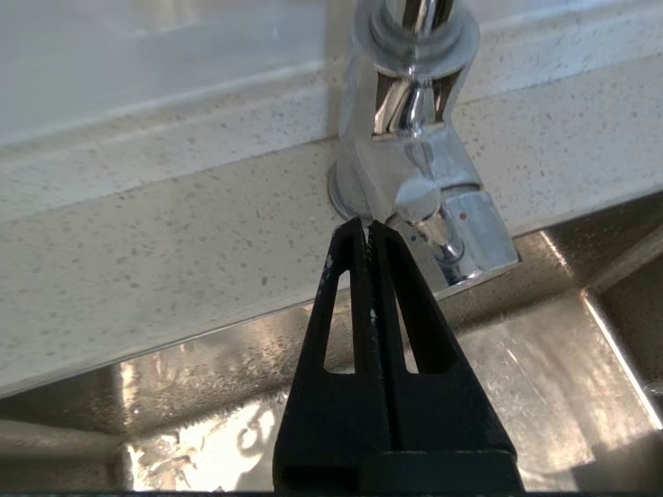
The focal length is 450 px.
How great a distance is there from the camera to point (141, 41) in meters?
0.19

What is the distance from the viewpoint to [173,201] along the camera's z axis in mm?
247

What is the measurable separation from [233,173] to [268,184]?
22 mm

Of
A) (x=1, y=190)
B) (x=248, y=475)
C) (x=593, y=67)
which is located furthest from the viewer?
(x=248, y=475)

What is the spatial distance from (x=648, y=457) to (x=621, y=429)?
1.20 inches

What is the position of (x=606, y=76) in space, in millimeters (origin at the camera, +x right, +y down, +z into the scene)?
(184, -115, 303)

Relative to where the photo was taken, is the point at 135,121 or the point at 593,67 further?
the point at 593,67

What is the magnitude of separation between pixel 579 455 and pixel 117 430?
1.309ft

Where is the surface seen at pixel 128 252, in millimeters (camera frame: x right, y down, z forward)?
(-106, 2, 234)

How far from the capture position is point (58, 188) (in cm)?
23.2

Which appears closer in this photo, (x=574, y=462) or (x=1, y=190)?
(x=1, y=190)

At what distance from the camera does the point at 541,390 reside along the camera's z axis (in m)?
0.42

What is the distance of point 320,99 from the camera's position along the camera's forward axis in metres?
0.25

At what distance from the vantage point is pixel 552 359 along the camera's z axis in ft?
1.42

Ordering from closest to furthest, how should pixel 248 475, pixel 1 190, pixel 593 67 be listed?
1. pixel 1 190
2. pixel 593 67
3. pixel 248 475

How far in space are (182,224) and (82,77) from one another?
82 millimetres

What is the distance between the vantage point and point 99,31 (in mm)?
185

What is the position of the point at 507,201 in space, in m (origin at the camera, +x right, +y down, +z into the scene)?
(0.100, -0.027, 0.257)

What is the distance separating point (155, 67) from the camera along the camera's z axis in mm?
206

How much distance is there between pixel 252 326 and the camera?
23.6 centimetres

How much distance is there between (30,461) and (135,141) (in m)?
0.22

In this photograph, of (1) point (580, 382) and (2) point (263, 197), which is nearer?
(2) point (263, 197)

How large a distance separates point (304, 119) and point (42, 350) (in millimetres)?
178
